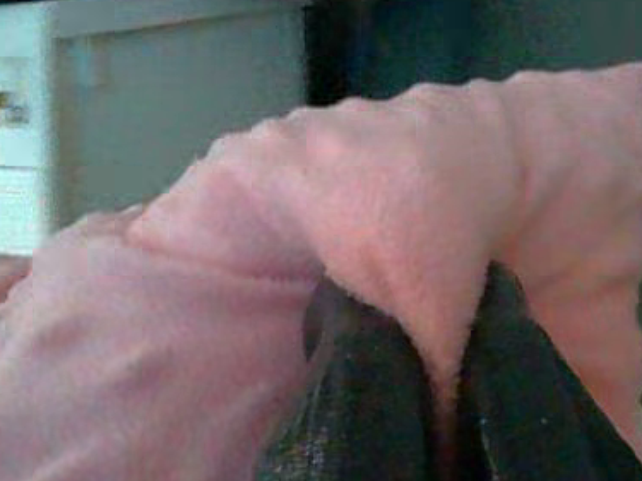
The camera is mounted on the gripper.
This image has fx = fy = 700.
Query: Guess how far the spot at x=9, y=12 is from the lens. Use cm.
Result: That's 47.6 centimeters.
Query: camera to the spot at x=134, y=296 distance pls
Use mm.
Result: I'd estimate 107 millimeters.
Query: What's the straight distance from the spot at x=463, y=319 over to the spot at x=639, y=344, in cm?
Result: Just about 6.7 centimeters.
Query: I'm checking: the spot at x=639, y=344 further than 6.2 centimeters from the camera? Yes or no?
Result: yes
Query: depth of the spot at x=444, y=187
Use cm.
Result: Roughly 8.4 centimeters from the viewpoint.
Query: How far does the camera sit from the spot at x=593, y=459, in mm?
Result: It's roughly 62 millimeters from the lens.
